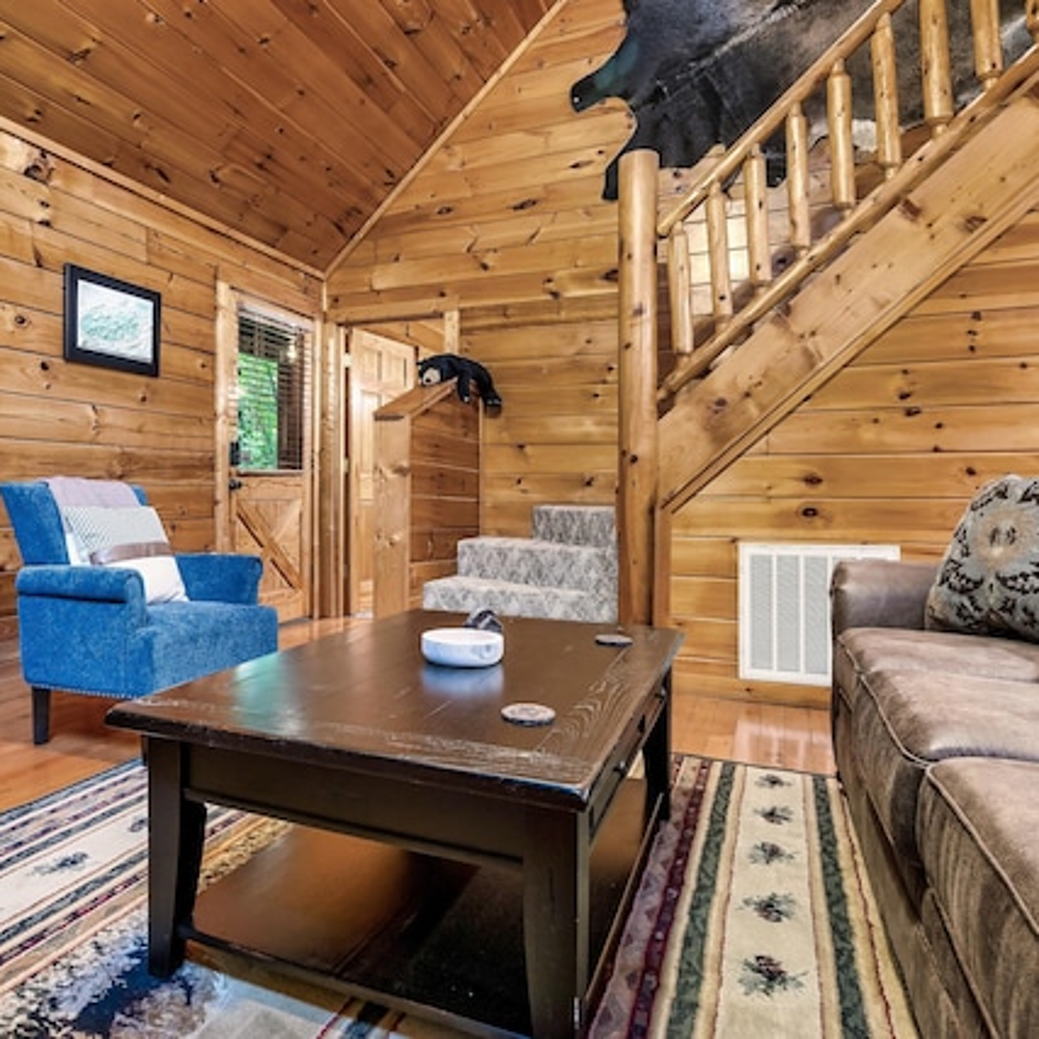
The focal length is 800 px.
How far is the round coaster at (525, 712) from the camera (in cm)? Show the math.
Edge pixels: (501, 714), (555, 714)
True span ≈ 8.4 cm
Apparent span = 555 − 501 = 54 px
Depth = focal length × true span ÷ apparent span = 800 × 8.4 ÷ 54 = 124.4 cm
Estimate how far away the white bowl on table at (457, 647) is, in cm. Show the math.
Edge pixels: (420, 647), (504, 647)
True span ≈ 17.0 cm
Apparent span = 504 − 420 = 84 px
Depth = focal length × true span ÷ apparent span = 800 × 17.0 ÷ 84 = 161.9 cm
